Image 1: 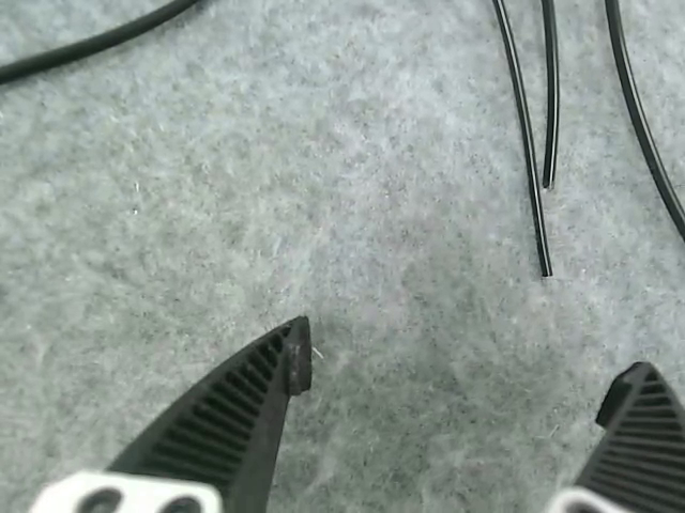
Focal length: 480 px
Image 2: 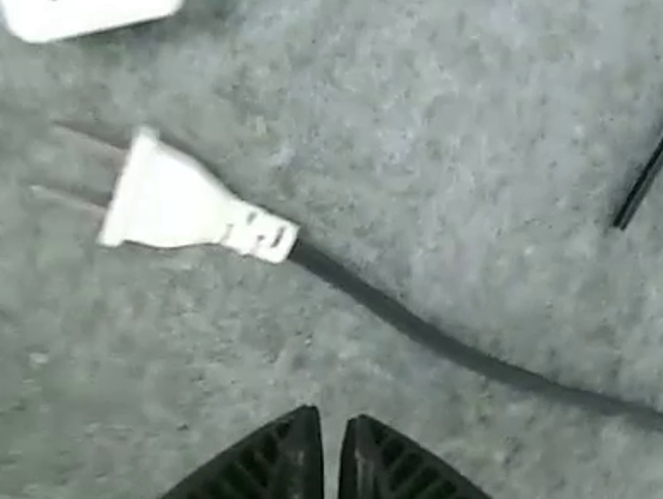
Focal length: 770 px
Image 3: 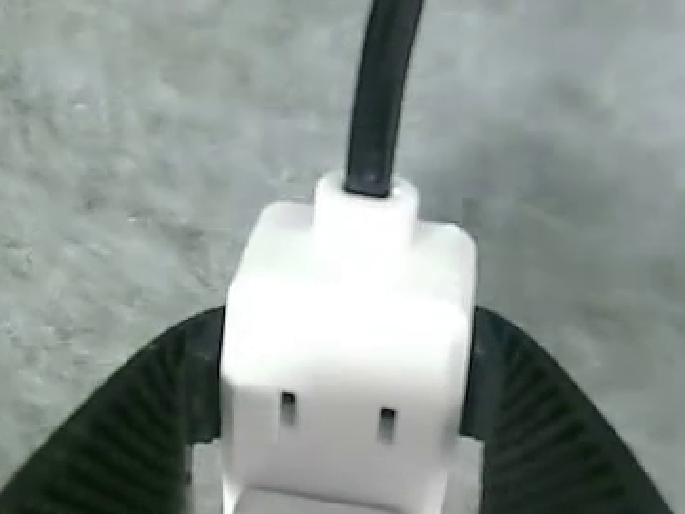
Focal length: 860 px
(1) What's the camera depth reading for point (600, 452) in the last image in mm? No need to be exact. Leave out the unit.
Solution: 98
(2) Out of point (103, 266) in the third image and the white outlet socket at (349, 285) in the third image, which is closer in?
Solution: white outlet socket at (349, 285) in the third image
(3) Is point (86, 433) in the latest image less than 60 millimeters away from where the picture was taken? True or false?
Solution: False.
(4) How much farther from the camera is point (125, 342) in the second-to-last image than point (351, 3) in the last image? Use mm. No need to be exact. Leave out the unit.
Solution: 46
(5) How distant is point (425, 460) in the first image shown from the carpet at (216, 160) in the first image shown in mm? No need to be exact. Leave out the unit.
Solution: 113
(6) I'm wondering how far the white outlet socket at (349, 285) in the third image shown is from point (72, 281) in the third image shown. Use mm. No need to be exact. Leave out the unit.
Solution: 81
